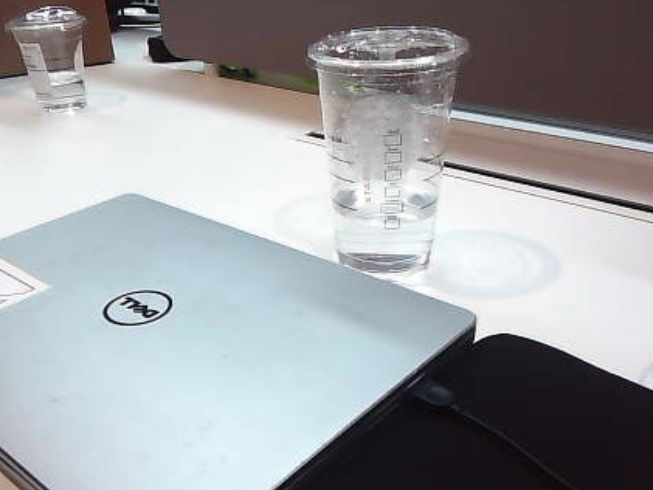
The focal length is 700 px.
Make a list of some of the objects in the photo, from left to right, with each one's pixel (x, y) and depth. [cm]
- clear plastic cup: [48, 39], 83.9 cm
- clear plastic cup: [386, 93], 39.2 cm

